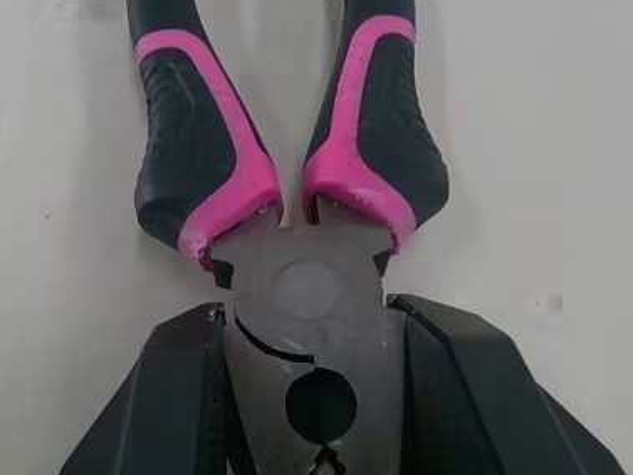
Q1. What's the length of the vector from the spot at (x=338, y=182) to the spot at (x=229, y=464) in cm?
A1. About 4.3 centimetres apart.

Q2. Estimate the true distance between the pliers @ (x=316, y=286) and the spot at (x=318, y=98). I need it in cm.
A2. It comes to 5.5 centimetres.

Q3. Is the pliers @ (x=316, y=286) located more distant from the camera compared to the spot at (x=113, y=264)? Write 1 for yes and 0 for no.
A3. 0

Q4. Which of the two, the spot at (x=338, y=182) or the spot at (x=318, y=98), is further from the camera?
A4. The spot at (x=318, y=98) lies farther out.

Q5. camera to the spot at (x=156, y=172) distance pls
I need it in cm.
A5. Estimated at 9.7 centimetres.

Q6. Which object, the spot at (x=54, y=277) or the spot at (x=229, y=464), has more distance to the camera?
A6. The more distant is the spot at (x=54, y=277).

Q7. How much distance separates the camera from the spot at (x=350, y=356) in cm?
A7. It's about 8.1 centimetres away.

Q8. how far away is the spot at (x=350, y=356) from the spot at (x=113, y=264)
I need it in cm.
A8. The distance is about 5.0 centimetres.

